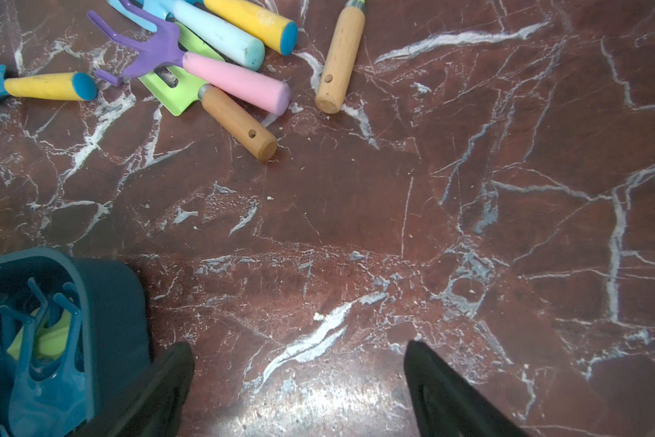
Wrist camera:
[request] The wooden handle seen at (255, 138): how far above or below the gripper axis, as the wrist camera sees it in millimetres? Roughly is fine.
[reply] up 49
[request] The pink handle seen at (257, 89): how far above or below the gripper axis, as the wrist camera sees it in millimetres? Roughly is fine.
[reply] up 82
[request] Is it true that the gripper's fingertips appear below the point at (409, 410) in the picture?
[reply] no
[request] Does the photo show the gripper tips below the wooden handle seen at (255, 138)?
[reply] yes
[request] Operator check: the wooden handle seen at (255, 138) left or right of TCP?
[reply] left
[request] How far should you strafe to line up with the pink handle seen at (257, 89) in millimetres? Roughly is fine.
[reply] left 35
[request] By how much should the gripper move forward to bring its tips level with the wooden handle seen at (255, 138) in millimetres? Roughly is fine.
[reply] 143
